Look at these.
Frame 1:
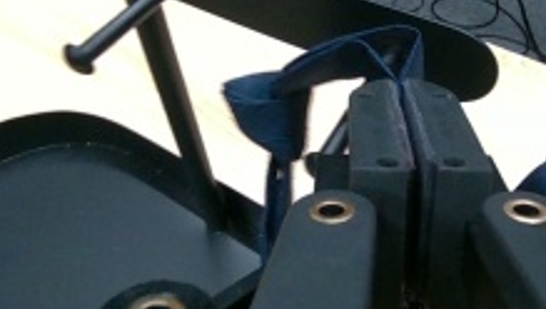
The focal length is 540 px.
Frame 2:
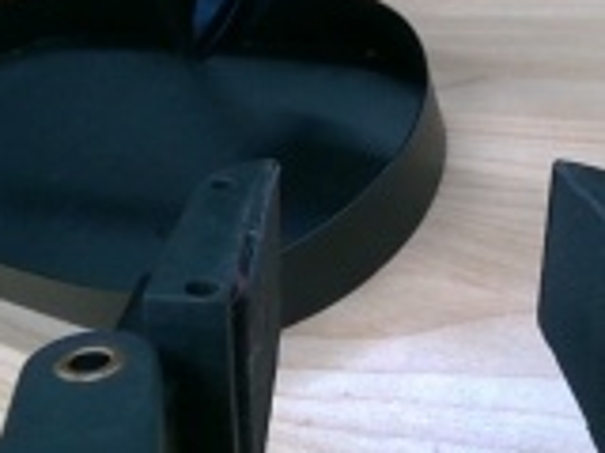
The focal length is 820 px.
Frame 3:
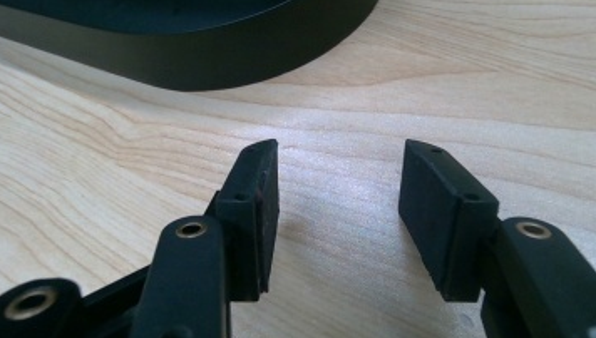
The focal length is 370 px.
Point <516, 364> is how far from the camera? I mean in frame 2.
21.6cm
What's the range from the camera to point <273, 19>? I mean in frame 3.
12.2cm
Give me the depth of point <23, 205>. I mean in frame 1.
33.9cm
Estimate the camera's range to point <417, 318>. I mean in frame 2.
23.7cm
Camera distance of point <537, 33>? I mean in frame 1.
132.4cm
